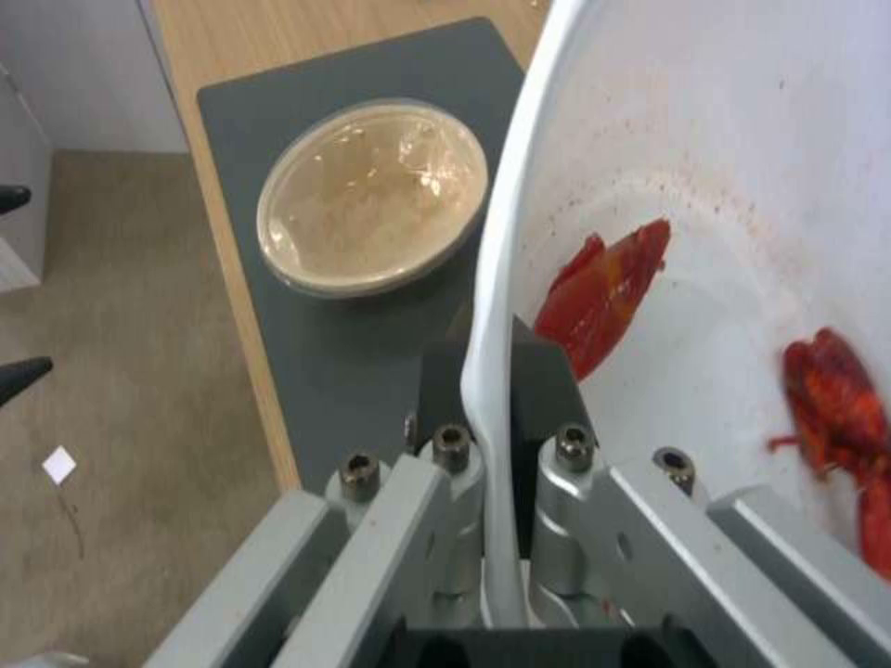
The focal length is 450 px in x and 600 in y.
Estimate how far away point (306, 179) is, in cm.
40.8
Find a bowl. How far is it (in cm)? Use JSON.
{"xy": [376, 193], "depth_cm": 44.9}
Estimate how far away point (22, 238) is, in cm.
118.2
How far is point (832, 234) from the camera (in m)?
0.190
